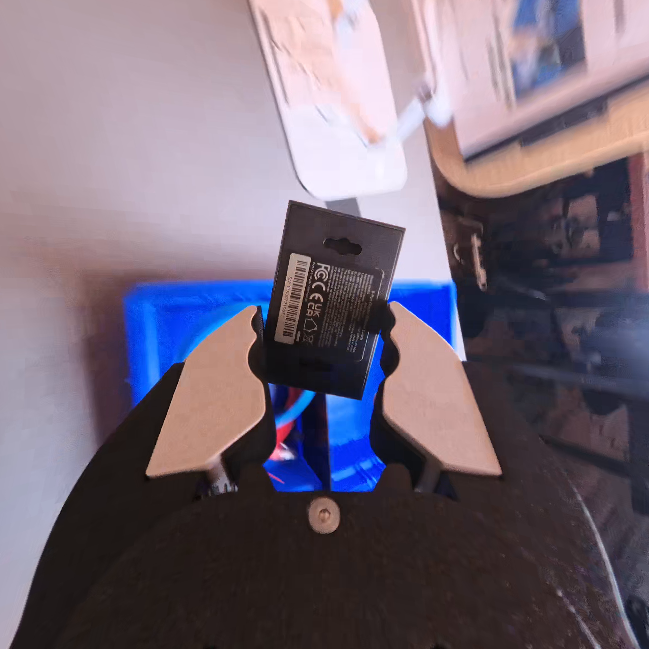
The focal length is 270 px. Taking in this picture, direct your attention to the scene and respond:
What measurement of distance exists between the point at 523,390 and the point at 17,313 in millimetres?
2440

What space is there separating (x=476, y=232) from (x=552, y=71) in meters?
1.630

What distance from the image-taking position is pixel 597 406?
4.938 feet

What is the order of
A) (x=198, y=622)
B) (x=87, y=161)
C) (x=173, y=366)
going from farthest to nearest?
(x=87, y=161) > (x=173, y=366) > (x=198, y=622)

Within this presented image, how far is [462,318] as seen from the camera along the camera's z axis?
1.522m

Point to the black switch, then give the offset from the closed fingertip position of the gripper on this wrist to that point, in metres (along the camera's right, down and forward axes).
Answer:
(333, 298), offset (0.005, -0.003, -0.023)

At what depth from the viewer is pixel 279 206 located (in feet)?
0.985

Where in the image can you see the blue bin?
(164,315)

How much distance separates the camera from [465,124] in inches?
7.38

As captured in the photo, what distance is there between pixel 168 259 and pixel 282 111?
0.199 meters

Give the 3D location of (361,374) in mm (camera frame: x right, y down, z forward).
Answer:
(17, 23, 127)

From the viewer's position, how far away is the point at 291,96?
0.967 feet

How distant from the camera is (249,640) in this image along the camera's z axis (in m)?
0.037

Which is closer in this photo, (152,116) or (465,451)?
(465,451)

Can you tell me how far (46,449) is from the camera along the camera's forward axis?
0.219 m

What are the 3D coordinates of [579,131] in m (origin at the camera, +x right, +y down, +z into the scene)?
(0.148, -0.112, 0.157)

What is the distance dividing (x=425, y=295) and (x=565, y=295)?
5.465 feet

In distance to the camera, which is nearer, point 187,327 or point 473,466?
point 473,466

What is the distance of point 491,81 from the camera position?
0.564 feet
